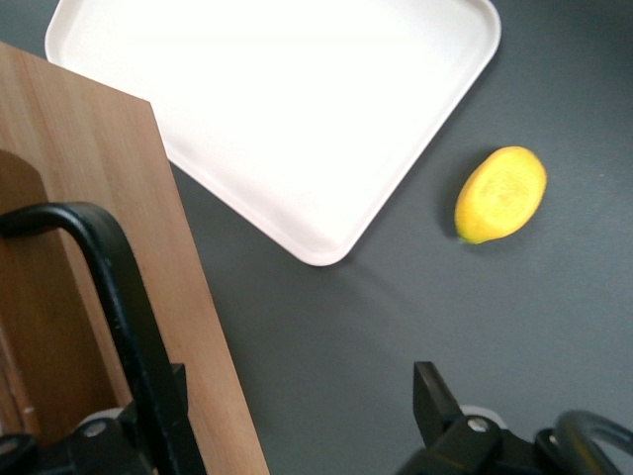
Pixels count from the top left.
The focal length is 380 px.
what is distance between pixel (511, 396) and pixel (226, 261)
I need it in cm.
30.3 cm
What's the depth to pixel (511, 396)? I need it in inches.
13.8 in
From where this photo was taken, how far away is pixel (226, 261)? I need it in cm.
39.1 cm
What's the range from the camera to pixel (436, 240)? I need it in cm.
34.5 cm
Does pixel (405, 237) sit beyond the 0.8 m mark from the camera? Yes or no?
no
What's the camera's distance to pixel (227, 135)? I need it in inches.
14.5 in
